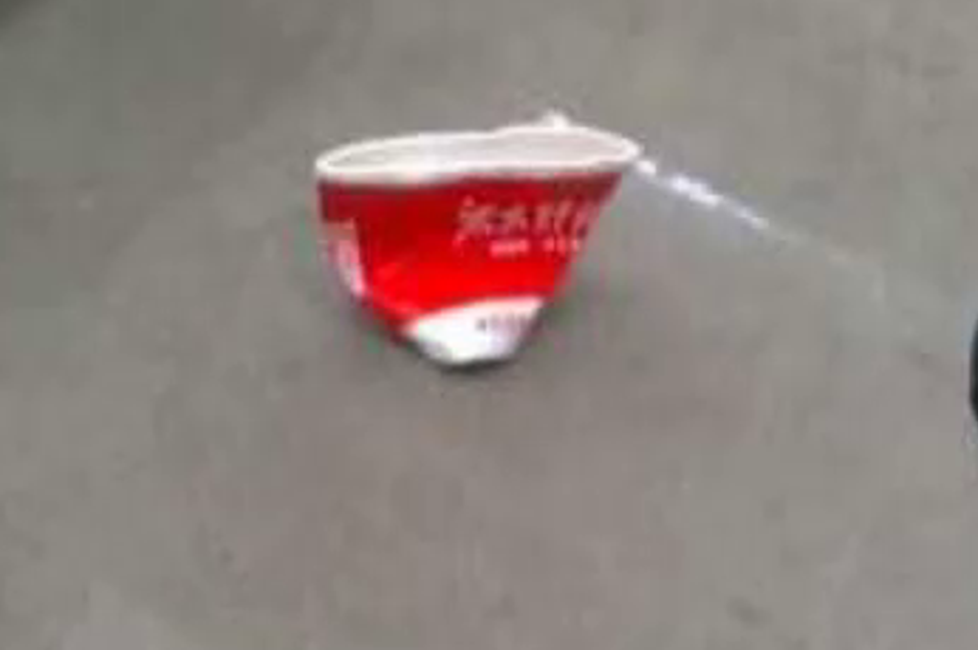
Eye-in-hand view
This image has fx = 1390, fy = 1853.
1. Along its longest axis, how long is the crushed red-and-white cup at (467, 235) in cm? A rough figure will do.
13 cm.
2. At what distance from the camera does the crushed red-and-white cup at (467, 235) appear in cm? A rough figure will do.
68 cm.
